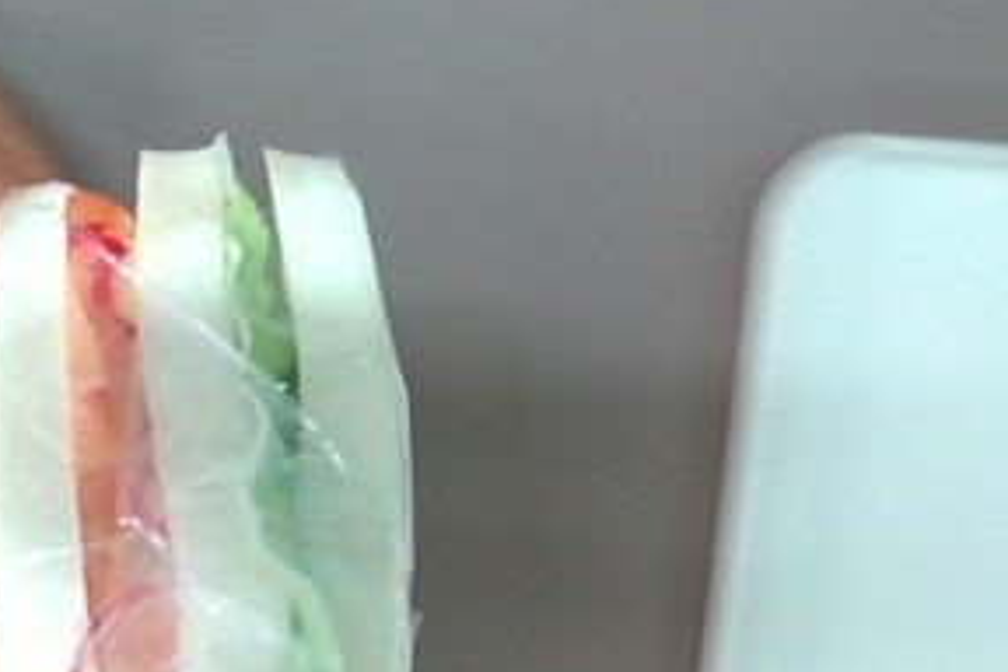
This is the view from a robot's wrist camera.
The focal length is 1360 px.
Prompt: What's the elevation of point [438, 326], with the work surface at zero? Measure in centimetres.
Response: 0.0 centimetres.

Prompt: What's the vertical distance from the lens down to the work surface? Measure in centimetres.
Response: 45.7 centimetres.

